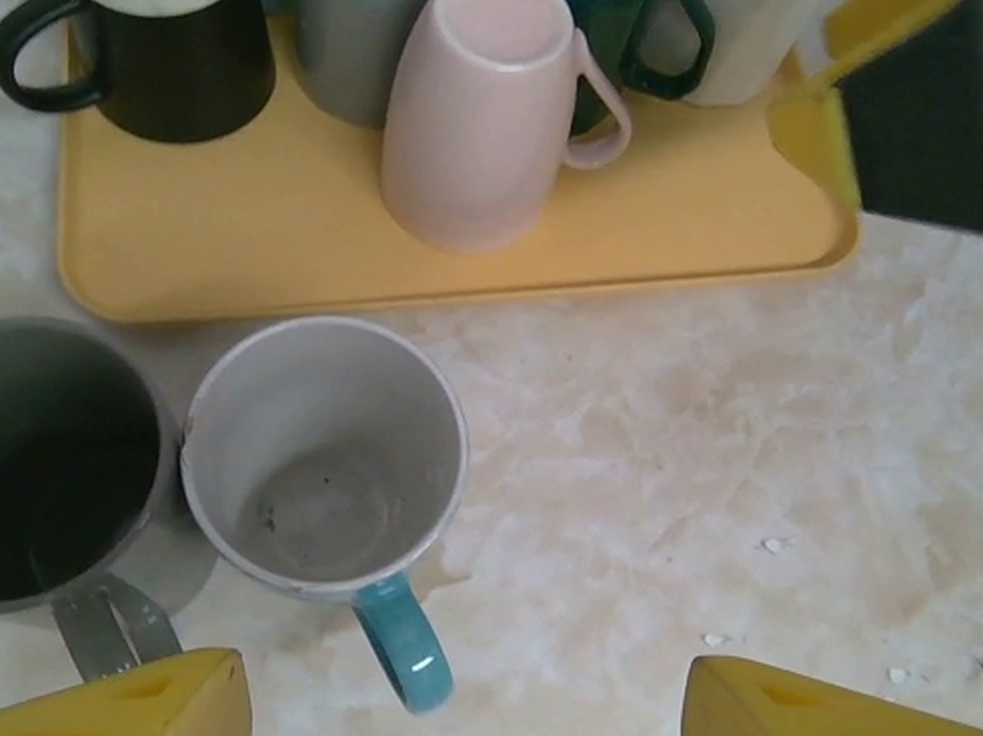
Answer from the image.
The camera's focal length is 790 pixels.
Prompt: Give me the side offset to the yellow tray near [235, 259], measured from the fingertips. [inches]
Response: 4.1 in left

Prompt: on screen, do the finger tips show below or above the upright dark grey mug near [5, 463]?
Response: below

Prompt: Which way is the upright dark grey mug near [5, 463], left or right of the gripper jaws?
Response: left

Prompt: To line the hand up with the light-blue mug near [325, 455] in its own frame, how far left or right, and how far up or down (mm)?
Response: 56 mm left, 82 mm down

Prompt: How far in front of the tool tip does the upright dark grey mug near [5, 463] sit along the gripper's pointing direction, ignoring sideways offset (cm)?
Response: 15.3 cm

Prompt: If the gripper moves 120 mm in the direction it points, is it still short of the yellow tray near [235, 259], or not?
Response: yes

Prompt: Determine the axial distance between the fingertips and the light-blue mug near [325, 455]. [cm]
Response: 20.0 cm

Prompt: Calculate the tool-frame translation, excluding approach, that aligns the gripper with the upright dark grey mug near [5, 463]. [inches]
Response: 6.0 in left, 2.3 in down

